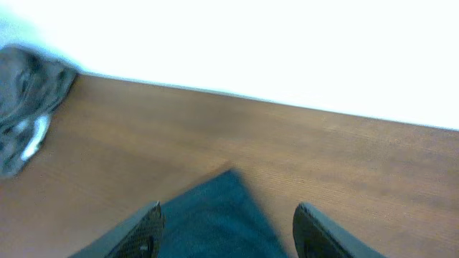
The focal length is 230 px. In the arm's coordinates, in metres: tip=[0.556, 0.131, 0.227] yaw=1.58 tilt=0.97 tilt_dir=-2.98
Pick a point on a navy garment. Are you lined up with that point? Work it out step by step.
Navy garment: pixel (219, 228)
Spot straight below the gripper: (267, 245)
Error right in the image ≈ -0.065 m
Error up in the image ≈ 0.022 m
Image right, in the arm's axes = (cos(yaw), sin(yaw)) = (cos(1.58), sin(1.58)) = (-0.009, 1.000)
Image up, in the arm's axes = (-sin(yaw), cos(yaw)) = (-1.000, -0.009)
Move = error right · image right + error up · image up = -0.065 · (-0.009, 1.000) + 0.022 · (-1.000, -0.009) = (-0.021, -0.065) m
New position = tip + move = (0.556, 0.131) + (-0.021, -0.065) = (0.535, 0.066) m
Length of the move = √((-0.021)² + (-0.065)²) = 0.068 m
Lined up (within 0.02 m)? 0.068 ≥ 0.02, so no
